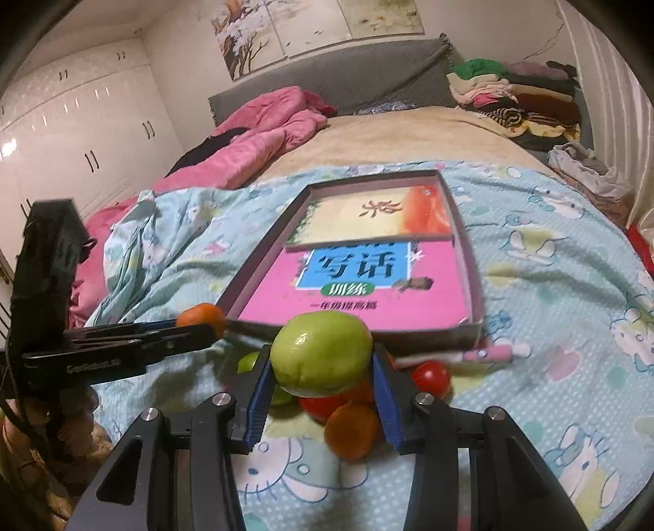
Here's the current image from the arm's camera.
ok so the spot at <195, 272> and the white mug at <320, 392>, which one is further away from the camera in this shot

no white mug visible

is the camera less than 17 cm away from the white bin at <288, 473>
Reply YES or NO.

no white bin in this image

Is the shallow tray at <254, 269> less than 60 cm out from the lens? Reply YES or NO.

YES

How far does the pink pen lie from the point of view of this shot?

~13.4 cm

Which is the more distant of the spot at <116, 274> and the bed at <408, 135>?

the bed at <408, 135>

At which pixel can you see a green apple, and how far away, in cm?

<322, 353>, 9.8 cm

